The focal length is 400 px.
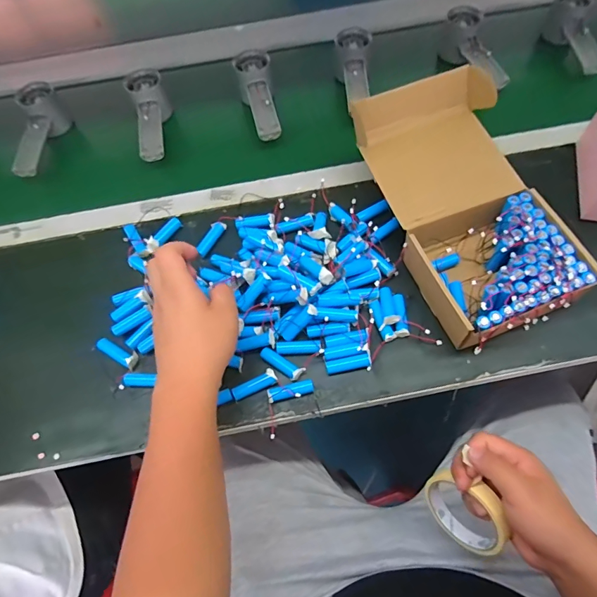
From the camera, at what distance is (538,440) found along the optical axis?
522 millimetres

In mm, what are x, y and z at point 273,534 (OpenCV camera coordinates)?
(-32, 303, 483)

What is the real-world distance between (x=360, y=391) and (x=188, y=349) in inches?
7.51

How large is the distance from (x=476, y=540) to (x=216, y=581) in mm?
267

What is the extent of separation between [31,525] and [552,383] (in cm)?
80.2

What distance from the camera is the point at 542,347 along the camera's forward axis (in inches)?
17.30

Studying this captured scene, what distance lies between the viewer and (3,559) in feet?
1.522

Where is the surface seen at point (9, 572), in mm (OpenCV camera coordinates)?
(-349, 332, 463)

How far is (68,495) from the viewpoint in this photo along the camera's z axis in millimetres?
557

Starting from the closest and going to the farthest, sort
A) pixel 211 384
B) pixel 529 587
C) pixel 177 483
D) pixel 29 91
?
1. pixel 177 483
2. pixel 211 384
3. pixel 529 587
4. pixel 29 91

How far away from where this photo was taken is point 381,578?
401mm

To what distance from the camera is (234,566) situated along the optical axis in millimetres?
468

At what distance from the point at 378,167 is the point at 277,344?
0.806 feet

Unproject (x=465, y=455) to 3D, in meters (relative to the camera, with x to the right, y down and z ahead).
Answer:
(0.158, 0.150, 0.360)

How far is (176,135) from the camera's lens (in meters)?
0.723

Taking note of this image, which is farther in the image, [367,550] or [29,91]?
[29,91]

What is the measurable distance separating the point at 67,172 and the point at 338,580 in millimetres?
754

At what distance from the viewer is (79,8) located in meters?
1.907

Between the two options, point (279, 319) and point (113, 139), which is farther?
point (113, 139)

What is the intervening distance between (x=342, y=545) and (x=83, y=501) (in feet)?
1.237

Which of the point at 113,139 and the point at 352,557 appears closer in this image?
the point at 352,557

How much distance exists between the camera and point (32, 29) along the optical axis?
78.14 inches

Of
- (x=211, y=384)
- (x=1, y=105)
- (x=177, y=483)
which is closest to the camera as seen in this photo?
(x=177, y=483)
